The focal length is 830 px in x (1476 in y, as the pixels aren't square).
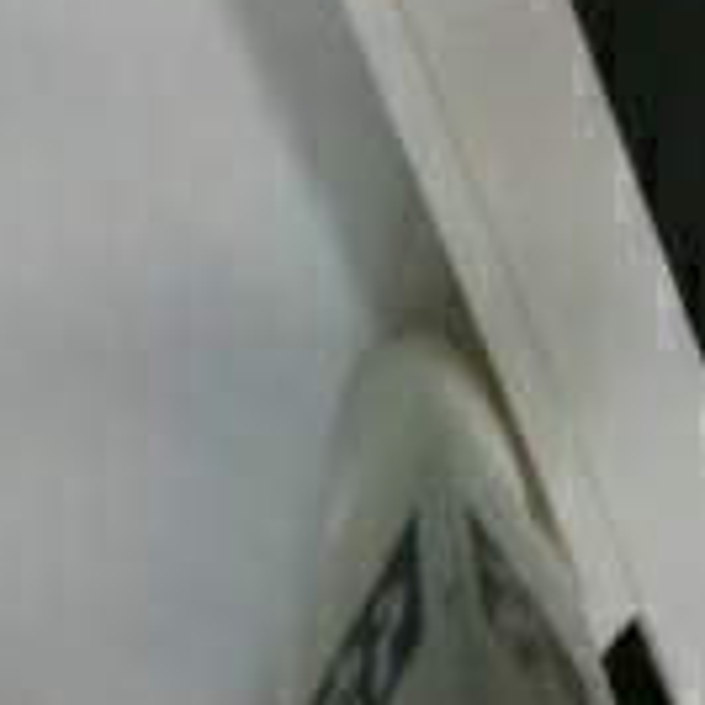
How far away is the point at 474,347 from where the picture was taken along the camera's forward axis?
0.16 metres

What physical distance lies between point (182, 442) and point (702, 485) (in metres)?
0.09

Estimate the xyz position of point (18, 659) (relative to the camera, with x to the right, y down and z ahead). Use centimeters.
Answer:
(-6.3, 3.3, 16.3)

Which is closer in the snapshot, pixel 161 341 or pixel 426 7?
pixel 426 7

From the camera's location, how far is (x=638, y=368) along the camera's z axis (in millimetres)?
131

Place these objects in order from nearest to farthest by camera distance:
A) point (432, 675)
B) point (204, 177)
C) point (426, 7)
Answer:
point (432, 675) → point (426, 7) → point (204, 177)

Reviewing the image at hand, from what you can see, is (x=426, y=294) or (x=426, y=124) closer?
(x=426, y=124)

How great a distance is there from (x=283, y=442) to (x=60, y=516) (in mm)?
42

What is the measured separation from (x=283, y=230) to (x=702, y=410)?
0.07 m

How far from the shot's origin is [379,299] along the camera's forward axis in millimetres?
156

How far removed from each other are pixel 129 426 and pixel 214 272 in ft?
0.07

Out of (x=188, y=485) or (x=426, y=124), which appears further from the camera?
(x=188, y=485)

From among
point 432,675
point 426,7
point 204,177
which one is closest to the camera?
point 432,675

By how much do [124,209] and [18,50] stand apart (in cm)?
2.2

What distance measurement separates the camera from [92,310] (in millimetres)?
156

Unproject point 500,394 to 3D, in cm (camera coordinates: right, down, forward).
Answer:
(2.6, 0.4, 14.6)

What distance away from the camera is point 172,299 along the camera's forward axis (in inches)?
6.12

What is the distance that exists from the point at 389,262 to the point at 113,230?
0.05 metres

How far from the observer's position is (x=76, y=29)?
15.0cm

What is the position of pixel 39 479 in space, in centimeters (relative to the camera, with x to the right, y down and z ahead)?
(-5.7, 1.3, 15.9)

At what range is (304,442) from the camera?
0.16 meters

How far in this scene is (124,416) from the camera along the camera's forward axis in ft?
0.52

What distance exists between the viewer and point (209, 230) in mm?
154
